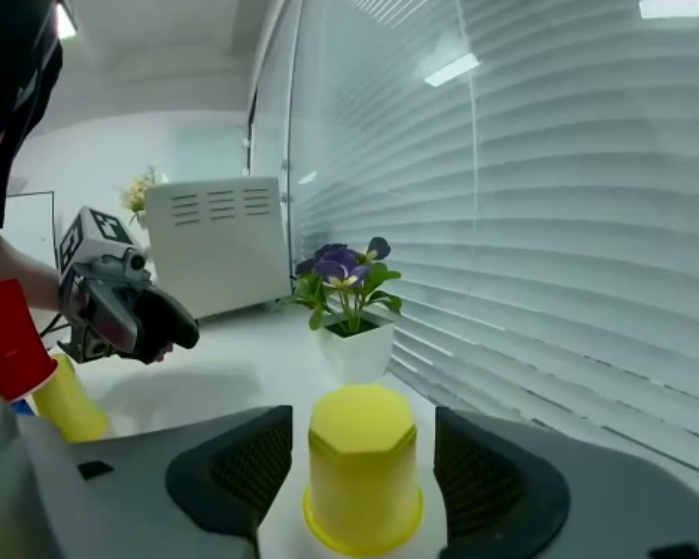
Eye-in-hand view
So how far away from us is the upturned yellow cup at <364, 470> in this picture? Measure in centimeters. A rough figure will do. approx. 7 cm
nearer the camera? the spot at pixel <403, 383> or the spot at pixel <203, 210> the spot at pixel <403, 383>
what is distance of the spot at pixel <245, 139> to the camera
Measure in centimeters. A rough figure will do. approx. 213 cm
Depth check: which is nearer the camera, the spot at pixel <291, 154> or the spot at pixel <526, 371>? the spot at pixel <526, 371>
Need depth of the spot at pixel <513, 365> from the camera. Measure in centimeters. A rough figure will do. approx. 14 cm
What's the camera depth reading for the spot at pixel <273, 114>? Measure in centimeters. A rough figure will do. approx. 85 cm
